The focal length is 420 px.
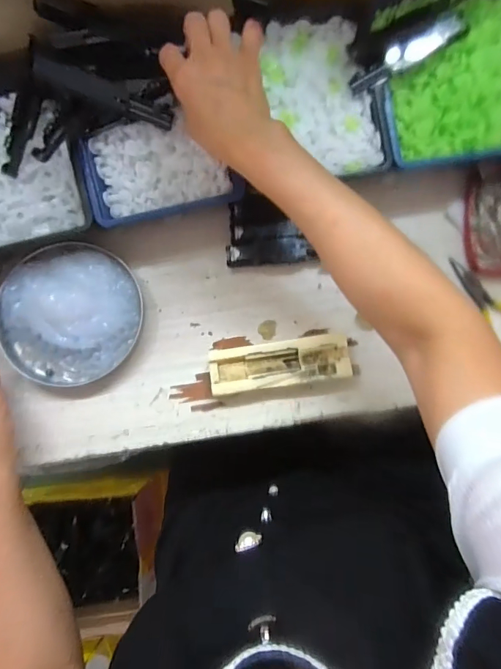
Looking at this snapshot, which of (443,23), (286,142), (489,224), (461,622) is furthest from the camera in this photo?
(489,224)

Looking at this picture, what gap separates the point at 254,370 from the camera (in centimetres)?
42.6

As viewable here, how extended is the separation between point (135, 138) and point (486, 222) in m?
0.372

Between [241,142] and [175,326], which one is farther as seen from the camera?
[175,326]

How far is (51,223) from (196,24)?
223mm

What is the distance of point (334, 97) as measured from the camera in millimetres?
423

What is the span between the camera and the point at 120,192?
43.1 cm

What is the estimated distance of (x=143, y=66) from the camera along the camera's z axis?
41.7cm

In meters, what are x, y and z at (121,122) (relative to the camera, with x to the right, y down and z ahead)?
(-0.119, -0.199, 0.427)

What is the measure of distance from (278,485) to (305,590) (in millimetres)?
111

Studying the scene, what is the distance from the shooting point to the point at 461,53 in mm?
414

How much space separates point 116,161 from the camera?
1.419 ft

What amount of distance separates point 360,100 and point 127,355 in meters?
0.341

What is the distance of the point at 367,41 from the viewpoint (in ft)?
1.362

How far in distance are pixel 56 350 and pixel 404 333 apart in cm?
34.6

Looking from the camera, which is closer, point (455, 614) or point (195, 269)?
point (455, 614)

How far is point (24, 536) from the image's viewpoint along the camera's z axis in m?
0.373

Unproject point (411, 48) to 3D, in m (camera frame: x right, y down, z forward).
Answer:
(0.152, -0.265, 0.407)

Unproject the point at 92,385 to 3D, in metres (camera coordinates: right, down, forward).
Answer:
(-0.160, 0.054, 0.444)

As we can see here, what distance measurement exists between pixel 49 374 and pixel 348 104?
1.314 feet

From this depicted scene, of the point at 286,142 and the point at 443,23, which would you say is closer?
the point at 286,142

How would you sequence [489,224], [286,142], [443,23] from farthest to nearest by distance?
[489,224]
[443,23]
[286,142]

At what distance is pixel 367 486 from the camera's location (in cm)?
44.7
